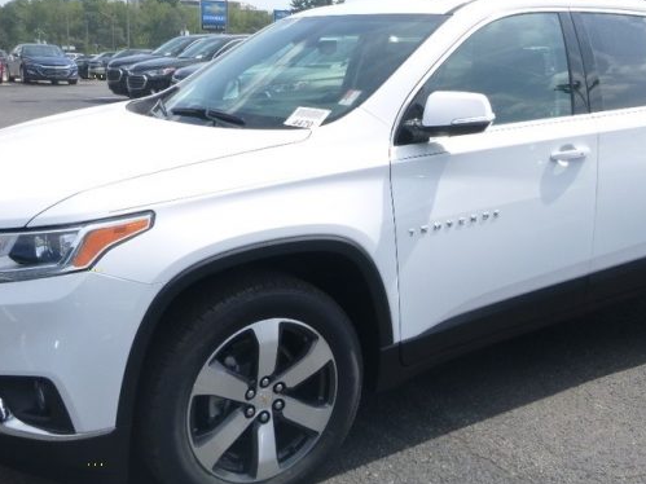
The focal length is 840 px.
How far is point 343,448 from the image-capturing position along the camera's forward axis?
3515mm

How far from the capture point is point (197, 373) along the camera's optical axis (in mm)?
2789

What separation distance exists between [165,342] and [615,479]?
1809 mm

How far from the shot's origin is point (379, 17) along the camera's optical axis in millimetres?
3825

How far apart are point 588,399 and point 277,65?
2.13 meters

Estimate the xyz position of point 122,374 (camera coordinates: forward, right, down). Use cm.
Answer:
(263, -62, 41)

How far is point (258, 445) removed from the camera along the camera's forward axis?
298cm

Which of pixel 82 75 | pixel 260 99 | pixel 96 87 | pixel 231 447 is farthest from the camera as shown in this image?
pixel 82 75

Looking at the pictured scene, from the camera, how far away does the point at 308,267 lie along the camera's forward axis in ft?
10.3

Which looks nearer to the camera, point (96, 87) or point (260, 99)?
point (260, 99)

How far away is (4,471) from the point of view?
3311 mm

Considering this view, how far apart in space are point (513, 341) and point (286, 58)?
6.73ft

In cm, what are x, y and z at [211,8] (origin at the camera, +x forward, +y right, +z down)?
(7297, -973, -2042)

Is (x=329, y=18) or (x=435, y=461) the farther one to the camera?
(x=329, y=18)

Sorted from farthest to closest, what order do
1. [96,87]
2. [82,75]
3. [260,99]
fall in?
[82,75]
[96,87]
[260,99]

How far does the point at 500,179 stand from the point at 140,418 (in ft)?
5.62

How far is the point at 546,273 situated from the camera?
372 cm

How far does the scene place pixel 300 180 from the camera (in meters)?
2.95

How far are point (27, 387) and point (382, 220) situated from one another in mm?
1333

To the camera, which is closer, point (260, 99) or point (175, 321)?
point (175, 321)

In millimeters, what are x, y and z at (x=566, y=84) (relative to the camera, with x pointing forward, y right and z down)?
(3839, 1127, -729)

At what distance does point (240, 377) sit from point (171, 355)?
30 centimetres

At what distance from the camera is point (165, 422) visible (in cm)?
274
